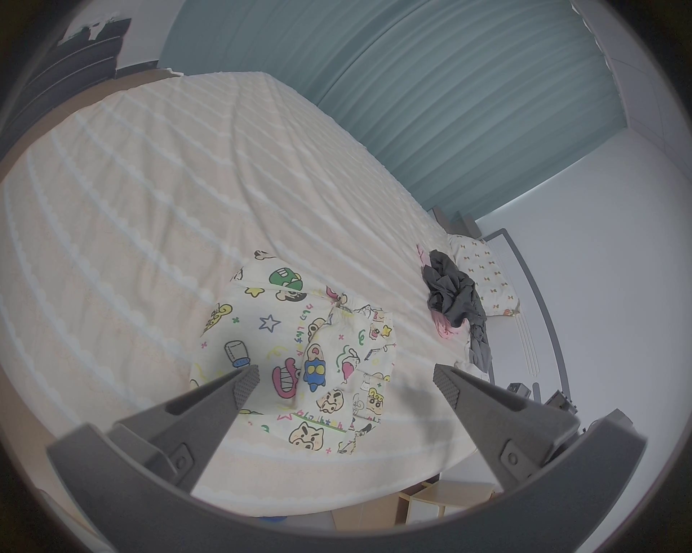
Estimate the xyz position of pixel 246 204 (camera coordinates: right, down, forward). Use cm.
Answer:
(-17.5, -12.8, 29.5)

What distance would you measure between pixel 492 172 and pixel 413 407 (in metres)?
1.79

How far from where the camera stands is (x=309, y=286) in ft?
0.94

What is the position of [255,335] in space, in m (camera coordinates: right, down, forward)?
(-0.104, 0.068, 0.199)

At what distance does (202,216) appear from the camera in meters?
0.24

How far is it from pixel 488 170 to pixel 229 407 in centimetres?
191.4

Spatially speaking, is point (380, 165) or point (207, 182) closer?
point (207, 182)

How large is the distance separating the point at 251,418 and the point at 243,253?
22.8 centimetres

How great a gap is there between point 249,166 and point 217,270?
0.846ft

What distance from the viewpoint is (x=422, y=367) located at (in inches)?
18.07

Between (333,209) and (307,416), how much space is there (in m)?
0.46

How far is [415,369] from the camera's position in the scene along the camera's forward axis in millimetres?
437

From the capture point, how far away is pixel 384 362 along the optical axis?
0.32 meters

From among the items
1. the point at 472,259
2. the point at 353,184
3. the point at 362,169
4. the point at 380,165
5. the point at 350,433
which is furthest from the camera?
the point at 472,259

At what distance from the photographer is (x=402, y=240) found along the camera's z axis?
0.70m

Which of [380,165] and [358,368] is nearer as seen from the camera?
[358,368]

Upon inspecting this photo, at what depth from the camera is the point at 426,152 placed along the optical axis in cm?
119.8

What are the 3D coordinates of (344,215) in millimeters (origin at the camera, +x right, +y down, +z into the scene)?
(-3, -170, 502)

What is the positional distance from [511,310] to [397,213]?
37.62 inches

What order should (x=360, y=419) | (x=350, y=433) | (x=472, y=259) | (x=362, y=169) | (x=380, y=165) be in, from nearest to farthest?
(x=350, y=433), (x=360, y=419), (x=362, y=169), (x=380, y=165), (x=472, y=259)

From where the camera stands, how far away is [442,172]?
1.30 metres

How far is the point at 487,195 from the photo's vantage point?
1354 millimetres
